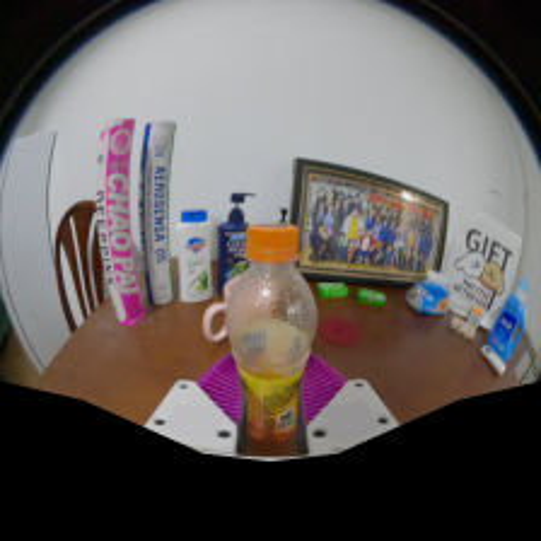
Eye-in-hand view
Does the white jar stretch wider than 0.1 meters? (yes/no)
no
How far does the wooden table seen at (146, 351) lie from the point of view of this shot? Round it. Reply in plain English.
The depth is 0.30 meters.
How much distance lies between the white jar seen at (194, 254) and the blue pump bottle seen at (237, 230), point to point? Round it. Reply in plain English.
roughly 0.11 meters
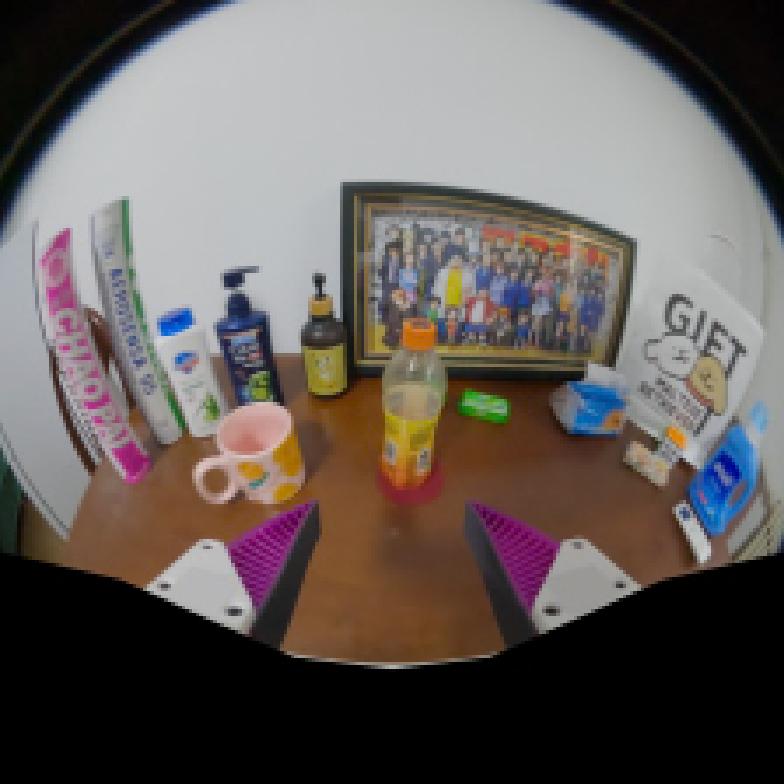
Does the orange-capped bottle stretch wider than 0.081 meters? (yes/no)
no
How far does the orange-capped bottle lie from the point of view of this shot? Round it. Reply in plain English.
The depth is 0.29 meters.
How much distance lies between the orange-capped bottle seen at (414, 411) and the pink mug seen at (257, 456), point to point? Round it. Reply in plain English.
roughly 0.17 meters
